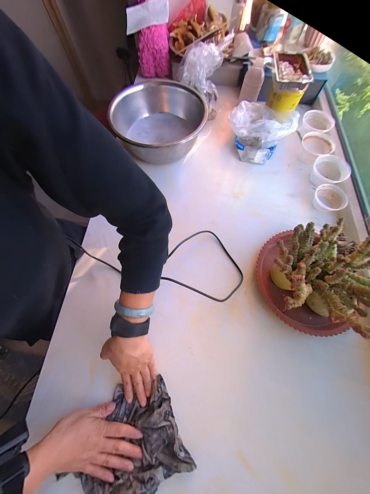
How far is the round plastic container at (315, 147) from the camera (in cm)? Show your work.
Edge pixels: (300, 148), (335, 147)
True size ≈ 11.1 cm
Size in the image = √((335 - 300)² + (148 - 147)²) = 35 px
Focal length ≈ 170 px
Distance from the camera = focal length × true size / size in the image = 170 × 11.1 / 35 = 53.9 cm
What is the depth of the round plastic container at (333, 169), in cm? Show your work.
Edge pixels: (311, 172), (351, 172)
True size ≈ 12.1 cm
Size in the image = 351 - 311 = 40 px
Distance from the camera = focal length × true size / size in the image = 170 × 12.1 / 40 = 51.4 cm
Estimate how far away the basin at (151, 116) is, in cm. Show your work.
Edge pixels: (107, 118), (207, 118)
True size ≈ 31.8 cm
Size in the image = 207 - 107 = 100 px
Distance from the camera = focal length × true size / size in the image = 170 × 31.8 / 100 = 54.1 cm
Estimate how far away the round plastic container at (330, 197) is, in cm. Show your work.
Edge pixels: (312, 200), (348, 200)
True size ≈ 10.2 cm
Size in the image = 348 - 312 = 36 px
Distance from the camera = focal length × true size / size in the image = 170 × 10.2 / 36 = 48.2 cm
